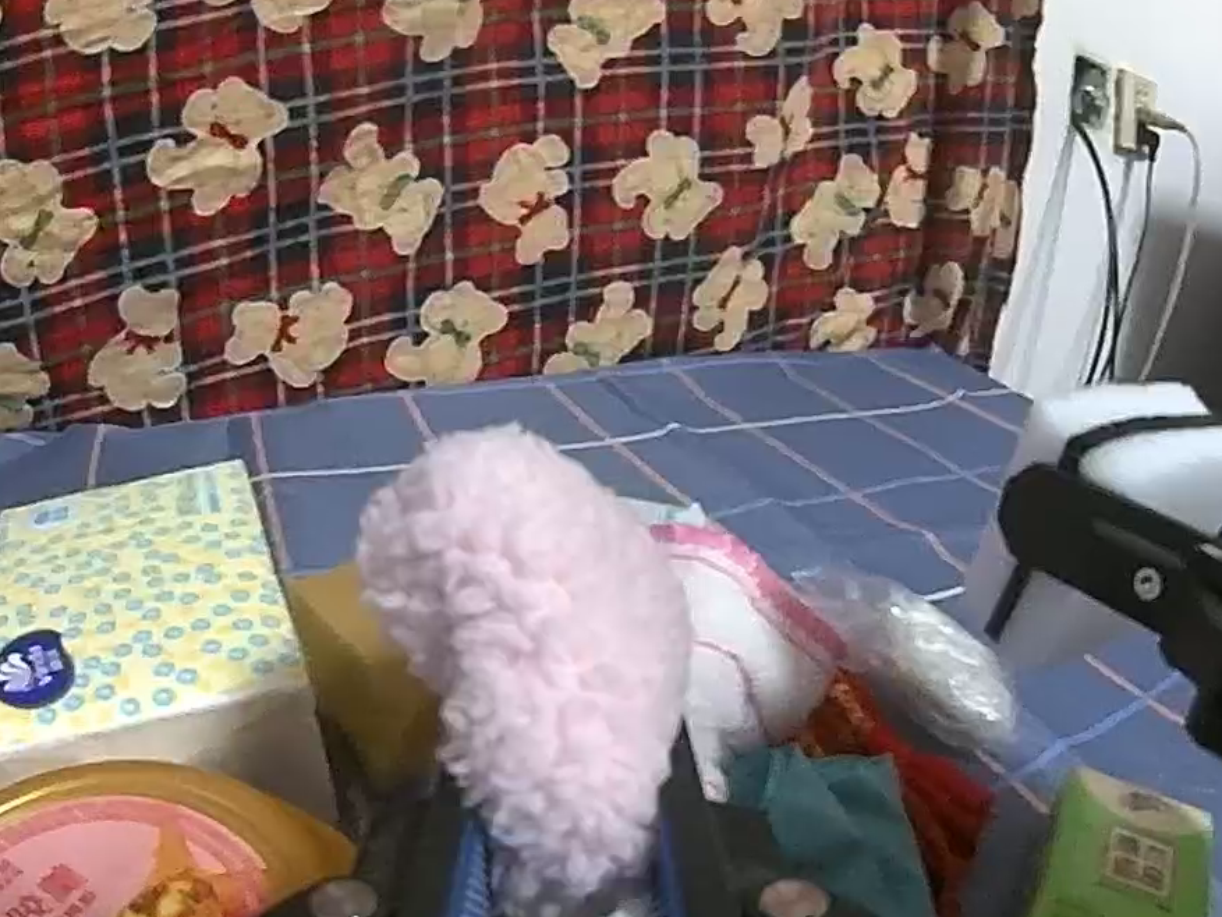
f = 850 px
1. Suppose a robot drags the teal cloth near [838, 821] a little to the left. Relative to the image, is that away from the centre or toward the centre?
toward the centre
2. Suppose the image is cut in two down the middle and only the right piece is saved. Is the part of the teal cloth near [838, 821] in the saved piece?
yes
